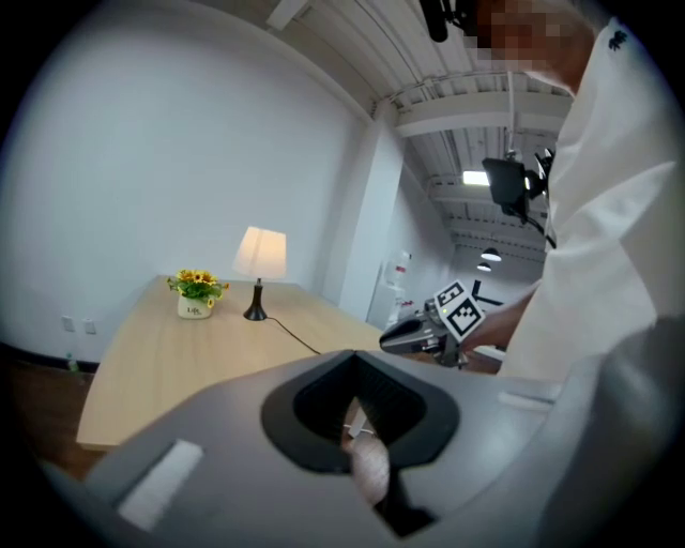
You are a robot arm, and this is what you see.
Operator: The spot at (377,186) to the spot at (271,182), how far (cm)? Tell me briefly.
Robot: Estimated: 96.0cm.
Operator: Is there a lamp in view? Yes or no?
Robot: yes
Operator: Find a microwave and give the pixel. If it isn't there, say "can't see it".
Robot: can't see it
